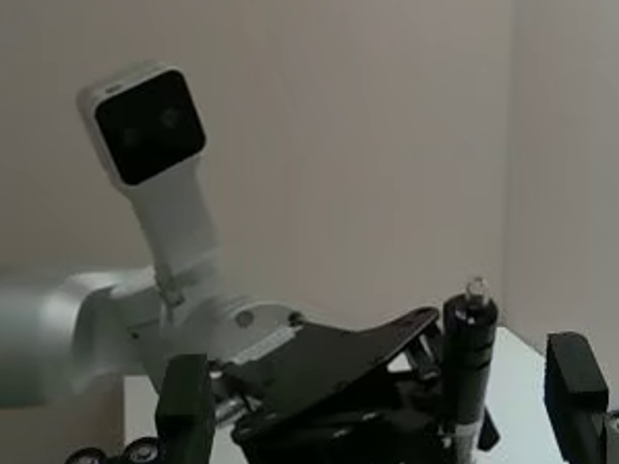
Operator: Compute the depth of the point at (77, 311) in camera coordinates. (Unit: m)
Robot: Around 0.461 m
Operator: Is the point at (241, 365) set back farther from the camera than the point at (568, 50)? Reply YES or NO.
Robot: NO
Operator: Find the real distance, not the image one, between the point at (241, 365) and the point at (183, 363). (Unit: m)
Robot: Around 0.178 m
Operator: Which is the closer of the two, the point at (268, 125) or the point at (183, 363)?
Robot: The point at (183, 363)
